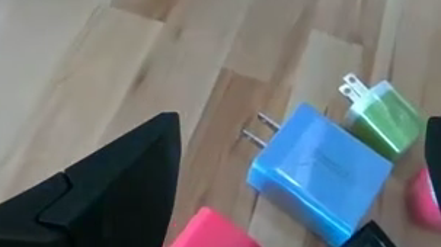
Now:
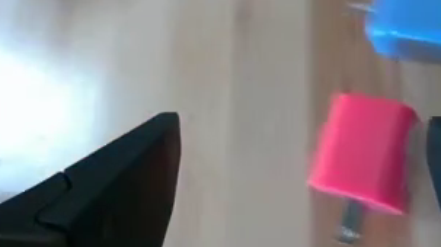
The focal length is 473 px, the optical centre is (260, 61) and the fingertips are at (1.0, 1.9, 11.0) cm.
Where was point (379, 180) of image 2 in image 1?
out of view
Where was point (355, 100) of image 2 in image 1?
[218, 221]
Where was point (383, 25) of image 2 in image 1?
[266, 163]
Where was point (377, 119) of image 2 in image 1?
[229, 245]
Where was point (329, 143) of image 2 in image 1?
out of view
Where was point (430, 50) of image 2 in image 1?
[290, 201]
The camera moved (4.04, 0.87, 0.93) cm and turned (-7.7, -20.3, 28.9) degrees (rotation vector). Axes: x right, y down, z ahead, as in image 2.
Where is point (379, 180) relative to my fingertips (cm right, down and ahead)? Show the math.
Same point in image 1: out of view, so can't triangulate
Depth by eye ≈ 16.8 cm
Right of the camera = (x - centre x) × depth / focal length = (379 - 260) × 16.8 / 473 = 4.2 cm
Down from the camera = (y - centre y) × depth / focal length = (180 - 61) × 16.8 / 473 = 4.2 cm
Offset = (right, down, depth) - fingertips = (4.2, 4.2, 16.8) - (1.0, 1.9, 11.0) = (3.2, 2.3, 5.8) cm
Would closing now pinch that exact spot? no
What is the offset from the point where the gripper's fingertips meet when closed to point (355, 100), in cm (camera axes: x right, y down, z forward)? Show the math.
Same point in image 1: (218, 221)
Lens distortion: small
Without the rotation = (218, 221) rotated by (7.7, 20.3, -28.9) degrees = (451, 120)
Shift in x = 451 - 355 = 96 px
Pixels from centre = 451 - 260 = 191 px
Depth = (focal length × move right - pixels from centre × move ahead) / shift = (473 × 4.04 - 191 × 0.93) / 96 = (1910.92 - 177.63) / 96 = 1733.29 / 96 = 18.1 cm
Right of the camera = (x - centre x) × depth / focal length = (355 - 260) × 18.1 / 473 = 3.6 cm
Down from the camera = (y - centre y) × depth / focal length = (100 - 61) × 18.1 / 473 = 1.5 cm
Offset = (right, down, depth) - fingertips = (3.6, 1.5, 18.1) - (1.0, 1.9, 11.0) = (2.6, -0.4, 7.1) cm
Would closing now pinch that exact spot? no
